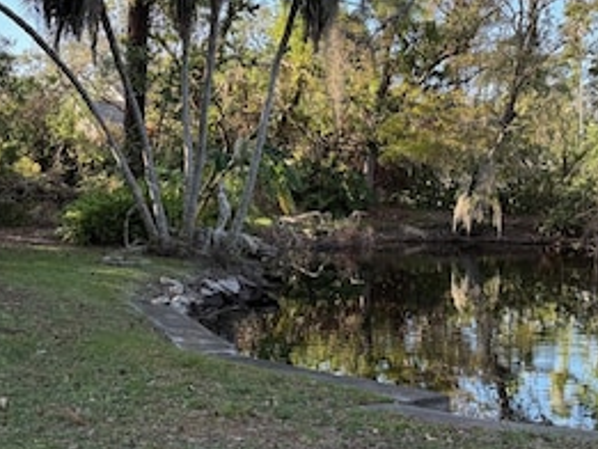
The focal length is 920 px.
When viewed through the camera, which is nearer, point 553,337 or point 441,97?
point 553,337

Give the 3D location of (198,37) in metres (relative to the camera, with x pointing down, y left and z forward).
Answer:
(-3.49, 1.89, 17.05)

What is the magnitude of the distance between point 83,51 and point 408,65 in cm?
999

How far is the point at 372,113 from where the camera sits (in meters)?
25.2

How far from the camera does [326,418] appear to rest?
5050mm

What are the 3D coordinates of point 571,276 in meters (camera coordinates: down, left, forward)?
(0.96, -4.99, 18.24)

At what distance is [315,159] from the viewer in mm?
25179

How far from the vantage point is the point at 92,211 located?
557 inches

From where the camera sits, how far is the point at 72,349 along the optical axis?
6.32 metres

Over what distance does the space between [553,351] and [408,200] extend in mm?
18456

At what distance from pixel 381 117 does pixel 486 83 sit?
3096mm

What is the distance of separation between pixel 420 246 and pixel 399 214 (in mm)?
2698

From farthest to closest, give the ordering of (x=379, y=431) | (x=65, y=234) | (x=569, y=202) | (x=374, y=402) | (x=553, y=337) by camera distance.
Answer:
1. (x=569, y=202)
2. (x=65, y=234)
3. (x=553, y=337)
4. (x=374, y=402)
5. (x=379, y=431)

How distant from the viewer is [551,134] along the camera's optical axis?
87.6 ft

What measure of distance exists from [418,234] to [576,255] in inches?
157

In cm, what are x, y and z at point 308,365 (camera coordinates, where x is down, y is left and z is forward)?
(130, -6, 861)

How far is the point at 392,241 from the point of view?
24.4m

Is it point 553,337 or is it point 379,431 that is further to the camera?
point 553,337

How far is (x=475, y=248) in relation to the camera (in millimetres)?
23840

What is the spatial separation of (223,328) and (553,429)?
17.9ft

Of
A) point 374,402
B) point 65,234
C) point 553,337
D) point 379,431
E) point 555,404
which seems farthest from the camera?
point 65,234

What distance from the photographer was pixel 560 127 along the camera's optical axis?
26.8 metres

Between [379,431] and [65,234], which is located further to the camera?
[65,234]
